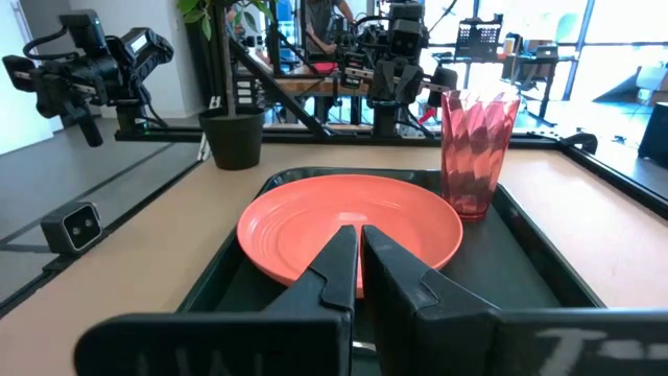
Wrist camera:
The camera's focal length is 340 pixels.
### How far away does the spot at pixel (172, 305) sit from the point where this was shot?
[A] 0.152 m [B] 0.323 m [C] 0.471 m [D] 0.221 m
[B]

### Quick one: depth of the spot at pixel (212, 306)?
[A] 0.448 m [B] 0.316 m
[B]

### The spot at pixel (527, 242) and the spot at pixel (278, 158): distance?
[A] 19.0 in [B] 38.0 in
[A]

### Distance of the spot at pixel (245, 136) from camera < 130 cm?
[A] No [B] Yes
[B]

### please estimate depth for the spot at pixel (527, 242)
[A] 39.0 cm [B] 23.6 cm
[A]

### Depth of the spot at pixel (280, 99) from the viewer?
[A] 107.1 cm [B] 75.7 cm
[B]

